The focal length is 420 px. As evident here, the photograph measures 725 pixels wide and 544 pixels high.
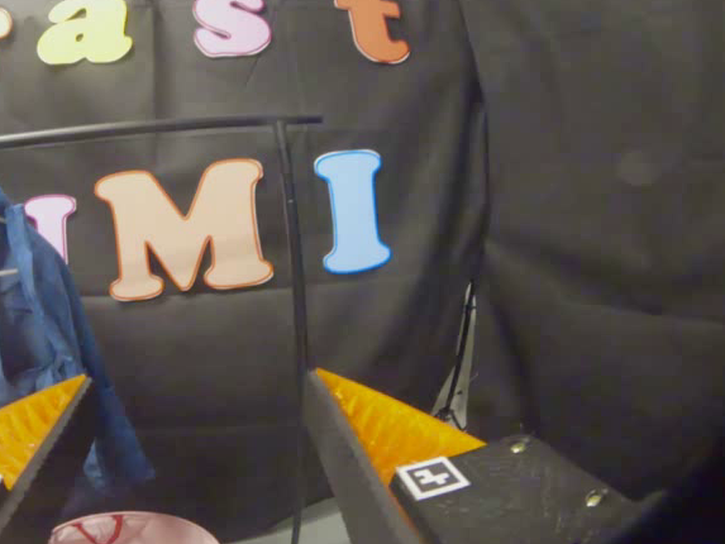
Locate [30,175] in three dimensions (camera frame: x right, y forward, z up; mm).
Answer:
(-707, 629, 228)

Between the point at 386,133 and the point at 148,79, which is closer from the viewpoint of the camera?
the point at 148,79

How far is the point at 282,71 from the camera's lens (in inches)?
31.92

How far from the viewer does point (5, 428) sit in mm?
75

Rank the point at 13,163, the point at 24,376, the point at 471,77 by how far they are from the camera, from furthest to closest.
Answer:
the point at 471,77, the point at 13,163, the point at 24,376

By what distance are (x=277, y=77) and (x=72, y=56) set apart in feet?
1.638

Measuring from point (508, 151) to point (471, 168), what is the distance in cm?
11.3

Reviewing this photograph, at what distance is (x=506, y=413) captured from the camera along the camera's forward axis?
1043 mm

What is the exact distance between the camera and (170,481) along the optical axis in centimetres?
82.7

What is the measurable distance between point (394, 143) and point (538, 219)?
0.401 metres

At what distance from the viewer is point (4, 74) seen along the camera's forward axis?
21.50 inches

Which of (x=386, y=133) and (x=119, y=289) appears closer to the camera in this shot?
(x=119, y=289)

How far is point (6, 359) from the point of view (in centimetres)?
37.9

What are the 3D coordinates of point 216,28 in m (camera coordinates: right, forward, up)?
(-0.296, 0.748, 0.656)

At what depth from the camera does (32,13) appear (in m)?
0.538

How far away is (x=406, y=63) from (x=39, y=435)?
106.0 cm

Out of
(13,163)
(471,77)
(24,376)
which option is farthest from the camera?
(471,77)

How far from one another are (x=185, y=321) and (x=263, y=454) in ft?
1.474

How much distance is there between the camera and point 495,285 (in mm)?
1019

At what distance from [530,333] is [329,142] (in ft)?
2.331

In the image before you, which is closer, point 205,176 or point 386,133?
point 205,176

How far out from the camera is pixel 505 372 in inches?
40.87

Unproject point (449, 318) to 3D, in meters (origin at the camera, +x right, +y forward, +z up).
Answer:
(0.238, 1.053, -0.139)
